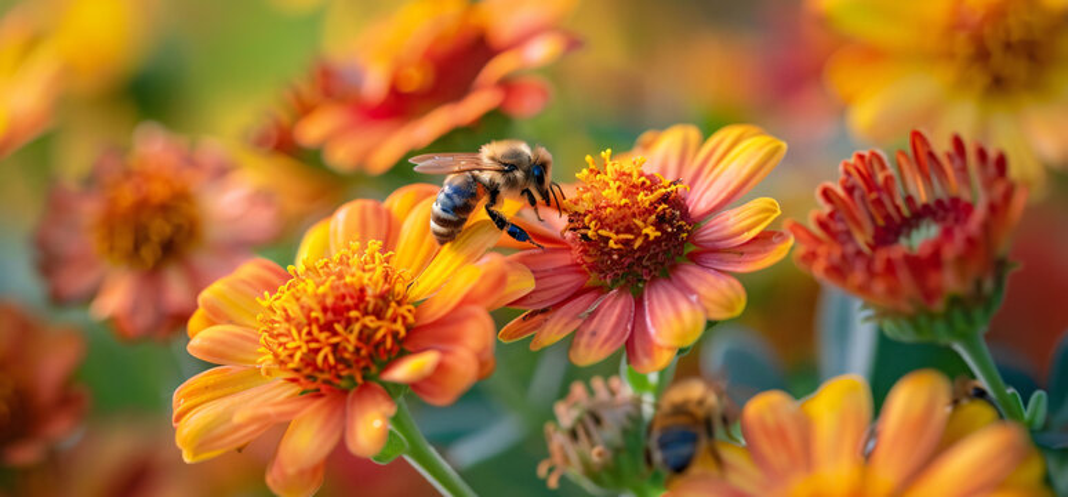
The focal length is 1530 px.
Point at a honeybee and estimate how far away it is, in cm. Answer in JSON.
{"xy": [489, 184], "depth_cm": 16.0}
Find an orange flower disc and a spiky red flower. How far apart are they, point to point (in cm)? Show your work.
Orange flower disc: at (337, 318), depth: about 14.4 cm
Spiky red flower: at (915, 231), depth: about 13.2 cm
Difference in the image plane: about 5.2 cm
Depth difference = 14.4 - 13.2 = 1.2 cm
Straight-line distance = sqrt(difference in the image plane^2 + depth difference^2) = sqrt(5.2^2 + 1.2^2) = 5.3 cm
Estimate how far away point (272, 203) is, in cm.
20.2
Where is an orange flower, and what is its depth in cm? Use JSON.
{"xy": [654, 247], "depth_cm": 14.5}
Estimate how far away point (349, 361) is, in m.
0.140
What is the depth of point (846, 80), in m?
0.187
